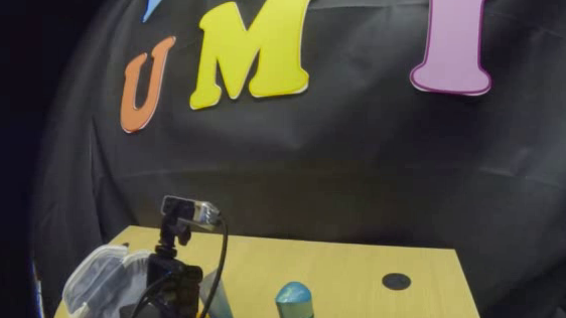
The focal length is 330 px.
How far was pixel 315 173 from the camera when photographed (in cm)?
72.0

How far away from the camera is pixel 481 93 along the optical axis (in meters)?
0.567

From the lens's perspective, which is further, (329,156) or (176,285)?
(329,156)

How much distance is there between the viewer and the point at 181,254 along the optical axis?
0.750 meters

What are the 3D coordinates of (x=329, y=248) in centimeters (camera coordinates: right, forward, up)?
(10.6, 70.7, -23.4)

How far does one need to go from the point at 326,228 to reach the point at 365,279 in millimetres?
203

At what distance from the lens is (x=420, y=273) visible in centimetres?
55.2

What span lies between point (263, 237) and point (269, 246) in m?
0.053

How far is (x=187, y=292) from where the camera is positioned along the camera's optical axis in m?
0.314

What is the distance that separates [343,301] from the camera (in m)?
0.494

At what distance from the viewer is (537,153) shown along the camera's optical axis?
54.7 centimetres

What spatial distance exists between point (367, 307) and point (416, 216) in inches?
11.61

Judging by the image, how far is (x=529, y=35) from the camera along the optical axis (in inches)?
20.34

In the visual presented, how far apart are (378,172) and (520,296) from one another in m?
0.572

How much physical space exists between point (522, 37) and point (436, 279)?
647 mm

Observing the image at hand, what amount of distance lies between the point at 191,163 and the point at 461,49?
699 millimetres

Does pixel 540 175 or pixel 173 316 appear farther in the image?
pixel 540 175

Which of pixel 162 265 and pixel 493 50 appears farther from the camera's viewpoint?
pixel 493 50

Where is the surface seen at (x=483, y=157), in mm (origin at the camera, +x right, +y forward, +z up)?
(426, 591, 22)

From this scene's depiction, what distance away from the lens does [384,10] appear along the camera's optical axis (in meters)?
0.610

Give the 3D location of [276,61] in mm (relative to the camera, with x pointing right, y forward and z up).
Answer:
(-35, 708, 252)
